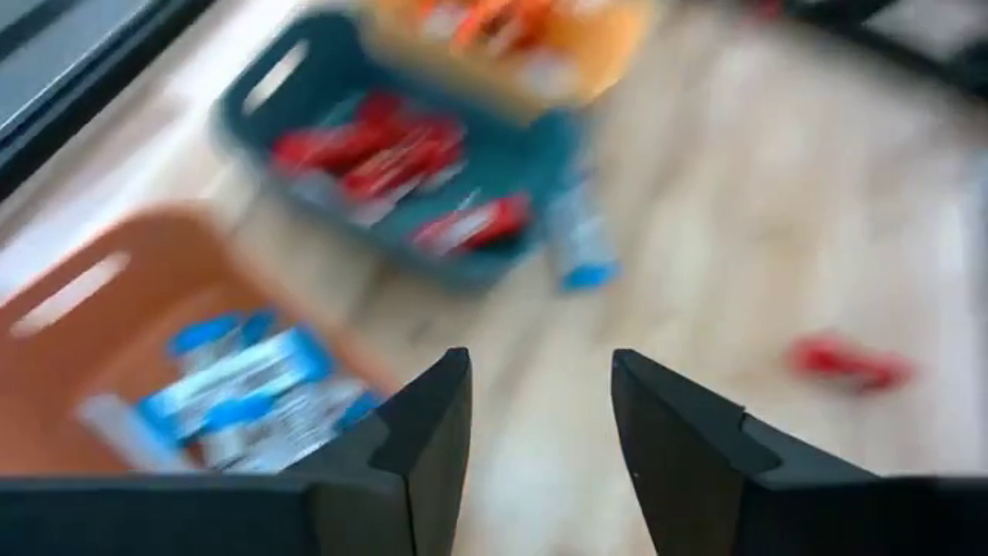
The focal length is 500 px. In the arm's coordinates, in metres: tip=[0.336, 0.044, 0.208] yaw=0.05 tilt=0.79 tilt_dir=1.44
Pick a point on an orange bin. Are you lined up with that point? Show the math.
Orange bin: pixel (156, 277)
Going straight down, the gripper lands at: (456, 457)
Offset right in the picture ≈ -0.175 m
Offset up in the picture ≈ 0.090 m
Picture right, in the arm's axes = (cos(yaw), sin(yaw)) = (cos(0.05), sin(0.05)) = (0.999, 0.050)
Picture up, in the arm's axes = (-sin(yaw), cos(yaw)) = (-0.050, 0.999)
Move = offset right × picture right + offset up × picture up = -0.175 × (0.999, 0.050) + 0.090 × (-0.050, 0.999) = (-0.179, 0.081) m
New position = tip + move = (0.336, 0.044) + (-0.179, 0.081) = (0.157, 0.125) m
Length of the move = √((-0.179)² + 0.081²) = 0.196 m
Lined up (within 0.02 m)? 0.196 ≥ 0.02, so no
